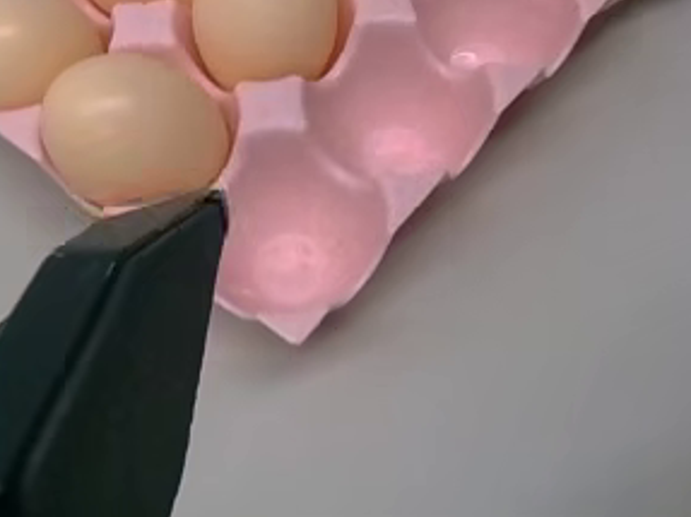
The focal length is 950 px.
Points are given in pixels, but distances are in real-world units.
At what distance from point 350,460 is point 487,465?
1.25 inches

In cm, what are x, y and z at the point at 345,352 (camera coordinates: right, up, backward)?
(0.0, -2.3, -23.8)

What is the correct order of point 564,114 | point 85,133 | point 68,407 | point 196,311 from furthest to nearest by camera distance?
1. point 564,114
2. point 85,133
3. point 196,311
4. point 68,407

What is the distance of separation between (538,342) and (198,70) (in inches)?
4.45

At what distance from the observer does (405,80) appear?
0.844 ft

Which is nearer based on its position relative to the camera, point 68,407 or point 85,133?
point 68,407

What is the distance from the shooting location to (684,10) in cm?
30.9

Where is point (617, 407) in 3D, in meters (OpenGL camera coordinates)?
(0.067, -0.037, -0.231)

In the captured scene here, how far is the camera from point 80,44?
0.245m

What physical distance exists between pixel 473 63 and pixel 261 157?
3.18 inches

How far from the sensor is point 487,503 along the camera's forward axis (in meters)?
0.218

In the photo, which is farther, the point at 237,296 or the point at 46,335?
the point at 237,296

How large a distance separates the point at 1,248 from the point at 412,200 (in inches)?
4.22

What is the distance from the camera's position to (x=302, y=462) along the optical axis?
0.731 ft

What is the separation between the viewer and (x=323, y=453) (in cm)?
22.4

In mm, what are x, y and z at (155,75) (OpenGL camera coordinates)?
(-45, 44, -229)

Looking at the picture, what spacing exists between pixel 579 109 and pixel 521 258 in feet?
0.195

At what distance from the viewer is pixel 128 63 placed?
0.751 feet

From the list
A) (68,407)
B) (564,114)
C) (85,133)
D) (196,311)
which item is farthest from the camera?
(564,114)

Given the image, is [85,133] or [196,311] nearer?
[196,311]

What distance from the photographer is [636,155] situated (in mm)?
275

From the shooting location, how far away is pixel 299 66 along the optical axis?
0.246m

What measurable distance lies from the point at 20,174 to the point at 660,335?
0.176 m
